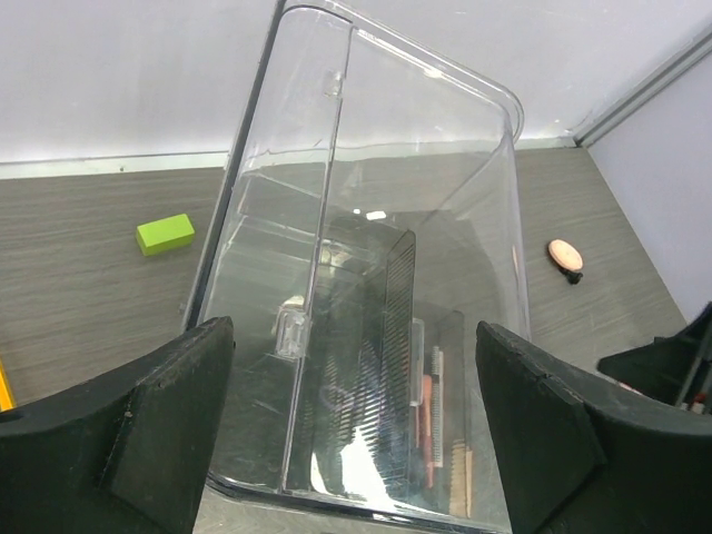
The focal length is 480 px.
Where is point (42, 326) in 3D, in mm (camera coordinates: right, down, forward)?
(-274, 52, 420)

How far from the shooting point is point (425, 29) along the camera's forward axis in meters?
0.53

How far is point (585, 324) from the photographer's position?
0.72 m

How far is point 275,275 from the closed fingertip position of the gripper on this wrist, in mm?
46

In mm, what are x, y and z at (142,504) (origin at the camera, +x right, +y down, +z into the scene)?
(-40, 44, 89)

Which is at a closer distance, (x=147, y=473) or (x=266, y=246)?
(x=147, y=473)

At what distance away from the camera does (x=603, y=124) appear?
3.000 ft

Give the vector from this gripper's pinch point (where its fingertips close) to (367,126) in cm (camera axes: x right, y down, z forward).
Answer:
(0.8, -9.6, 11.5)

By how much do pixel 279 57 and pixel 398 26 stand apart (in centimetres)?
34.8

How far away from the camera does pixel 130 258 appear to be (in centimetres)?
47.7

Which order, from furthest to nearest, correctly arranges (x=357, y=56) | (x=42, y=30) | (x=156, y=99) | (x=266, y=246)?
(x=156, y=99), (x=42, y=30), (x=357, y=56), (x=266, y=246)

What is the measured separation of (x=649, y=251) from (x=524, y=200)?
0.30m

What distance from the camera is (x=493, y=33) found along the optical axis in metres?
0.58

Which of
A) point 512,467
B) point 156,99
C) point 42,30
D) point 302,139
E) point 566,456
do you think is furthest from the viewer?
point 156,99

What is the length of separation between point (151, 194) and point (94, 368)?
193 mm

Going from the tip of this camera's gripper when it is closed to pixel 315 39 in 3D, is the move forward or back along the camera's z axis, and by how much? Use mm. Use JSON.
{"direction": "forward", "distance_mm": 89}

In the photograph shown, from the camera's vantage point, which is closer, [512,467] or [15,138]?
[512,467]

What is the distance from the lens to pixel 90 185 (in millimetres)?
492

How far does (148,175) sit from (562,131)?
754 millimetres

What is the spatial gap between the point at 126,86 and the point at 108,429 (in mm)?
462

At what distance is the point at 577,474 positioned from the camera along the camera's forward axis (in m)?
0.08

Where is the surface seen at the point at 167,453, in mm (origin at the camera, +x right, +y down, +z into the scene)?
(-40, 39, 100)

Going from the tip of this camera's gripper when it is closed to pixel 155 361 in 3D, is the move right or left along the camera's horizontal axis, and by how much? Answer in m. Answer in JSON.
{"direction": "left", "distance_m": 0.043}

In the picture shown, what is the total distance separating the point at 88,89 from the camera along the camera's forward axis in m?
0.44

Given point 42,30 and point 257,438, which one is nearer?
point 257,438

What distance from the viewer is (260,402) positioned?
159mm

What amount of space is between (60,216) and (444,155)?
38.2 cm
